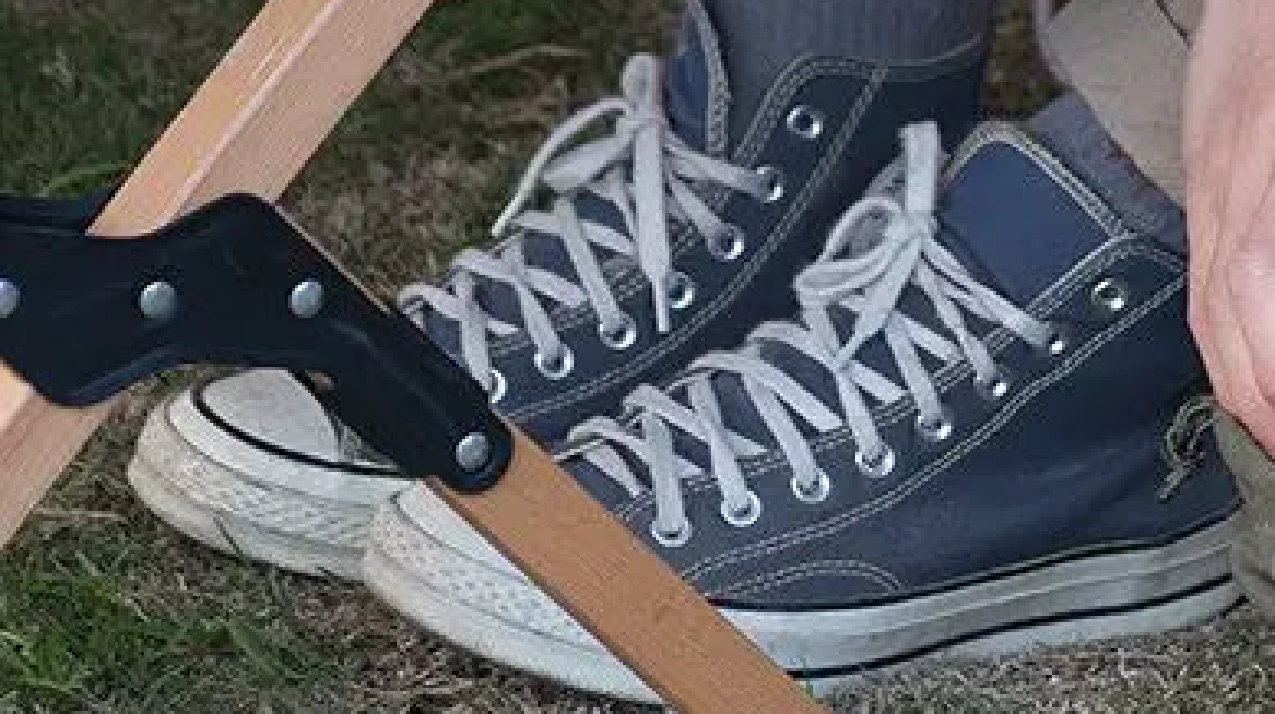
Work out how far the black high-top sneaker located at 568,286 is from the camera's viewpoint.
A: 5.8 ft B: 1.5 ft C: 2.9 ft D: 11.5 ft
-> A
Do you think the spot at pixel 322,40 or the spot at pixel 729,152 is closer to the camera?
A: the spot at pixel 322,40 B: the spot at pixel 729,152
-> A
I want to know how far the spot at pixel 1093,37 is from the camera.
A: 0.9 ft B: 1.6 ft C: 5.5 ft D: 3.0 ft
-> C
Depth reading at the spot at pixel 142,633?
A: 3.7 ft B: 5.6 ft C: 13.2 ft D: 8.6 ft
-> B
